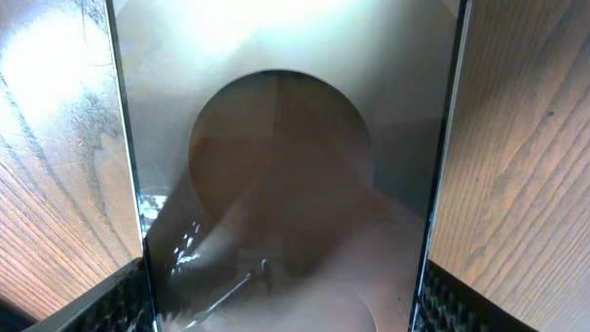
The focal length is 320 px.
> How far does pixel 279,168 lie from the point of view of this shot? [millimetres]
86
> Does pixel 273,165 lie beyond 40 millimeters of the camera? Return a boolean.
true
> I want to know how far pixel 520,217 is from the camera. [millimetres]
235
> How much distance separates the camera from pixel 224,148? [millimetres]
85
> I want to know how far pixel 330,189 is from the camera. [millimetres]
87
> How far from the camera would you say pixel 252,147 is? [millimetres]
85
